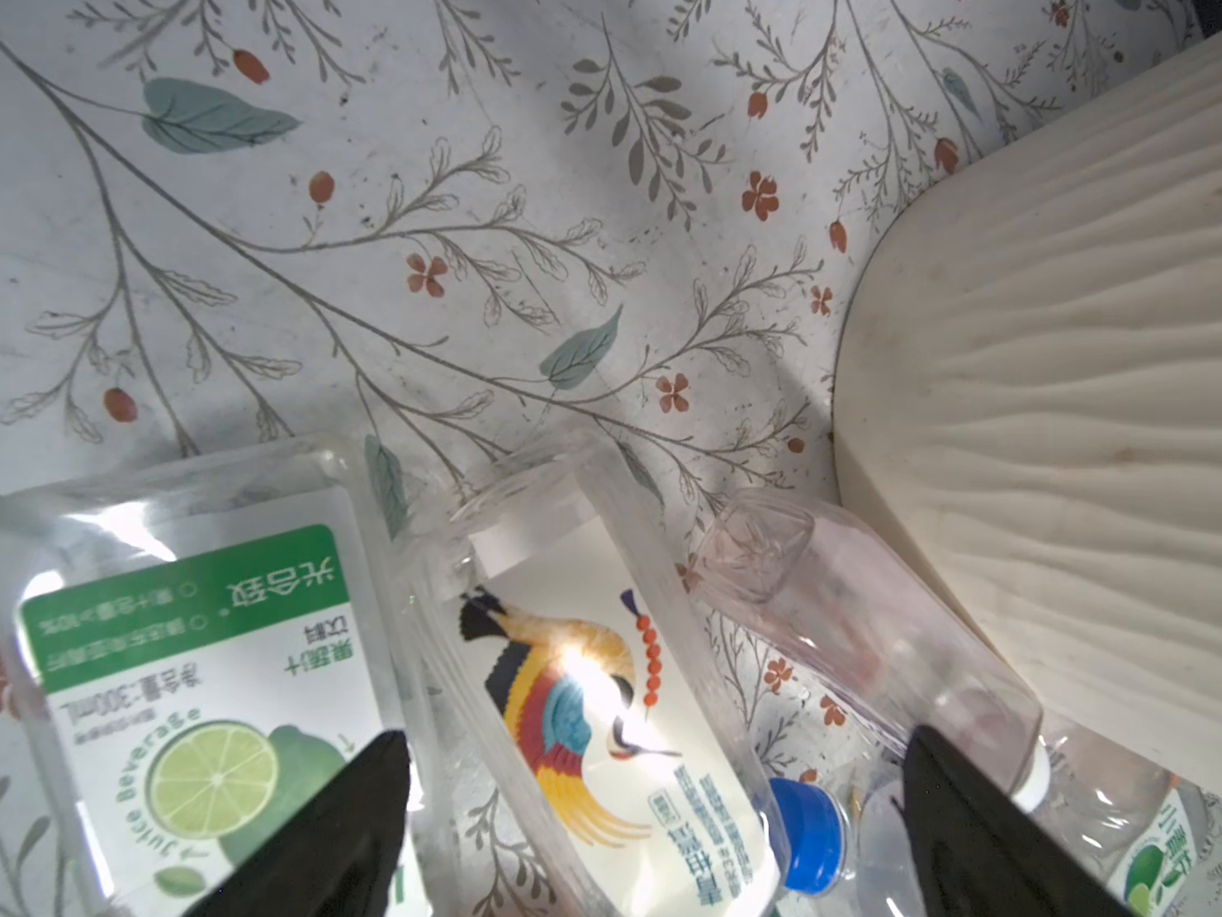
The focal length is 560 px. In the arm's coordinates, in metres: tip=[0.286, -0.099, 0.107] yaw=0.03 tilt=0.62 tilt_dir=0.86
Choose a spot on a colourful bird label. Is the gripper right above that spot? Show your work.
Colourful bird label: at (573, 665)
Going straight down, the gripper lands at: (585, 688)
Offset right in the image ~ -0.003 m
Offset up in the image ~ 0.005 m
Image right, in the arm's axes = (cos(yaw), sin(yaw)) = (cos(0.03), sin(0.03)) = (1.000, 0.030)
Image up, in the arm's axes = (-sin(yaw), cos(yaw)) = (-0.030, 1.000)
Move = offset right * image right + offset up * image up = -0.003 * (1.000, 0.030) + 0.005 * (-0.030, 1.000) = (-0.003, 0.005) m
Goal = tip + move = (0.286, -0.099) + (-0.003, 0.005) = (0.283, -0.094) m
Distance to move = sqrt((-0.003)**2 + 0.005**2) = 0.006 m
Lined up (within 0.02 m)? 0.006 < 0.02, so yes
